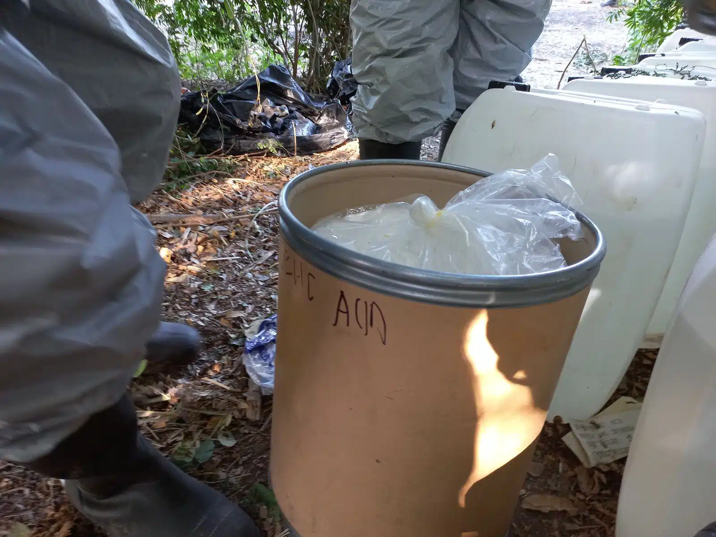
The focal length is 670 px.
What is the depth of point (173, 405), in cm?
124.7
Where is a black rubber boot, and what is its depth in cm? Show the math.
Pixel: (389, 150)
Edges: (359, 148), (419, 151)
Apparent span = sqrt((419 - 359)**2 + (151 - 148)**2) = 60 px
True span ~ 15.5 cm
Depth = focal length * true span / apparent span = 670 * 15.5 / 60 = 173.1 cm
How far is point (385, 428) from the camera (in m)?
0.84
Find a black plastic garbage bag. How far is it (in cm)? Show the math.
Pixel: (265, 117)
Edges: (179, 114), (349, 121)
Apparent span = sqrt((349 - 179)**2 + (121 - 114)**2) = 170 px
True span ~ 61.0 cm
Depth = focal length * true span / apparent span = 670 * 61.0 / 170 = 240.4 cm
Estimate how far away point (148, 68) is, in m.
0.94
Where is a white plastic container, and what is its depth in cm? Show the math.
Pixel: (612, 191)
Edges: (572, 94), (618, 383)
Apparent span = sqrt((618 - 572)**2 + (383 - 94)**2) = 293 px
True span ~ 49.8 cm
Depth = focal length * true span / apparent span = 670 * 49.8 / 293 = 113.9 cm
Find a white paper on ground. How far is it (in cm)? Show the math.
Pixel: (604, 433)
Edges: (576, 454), (641, 406)
Apparent span = sqrt((641 - 576)**2 + (454 - 406)**2) = 81 px
True span ~ 15.0 cm
Depth = focal length * true span / apparent span = 670 * 15.0 / 81 = 124.1 cm
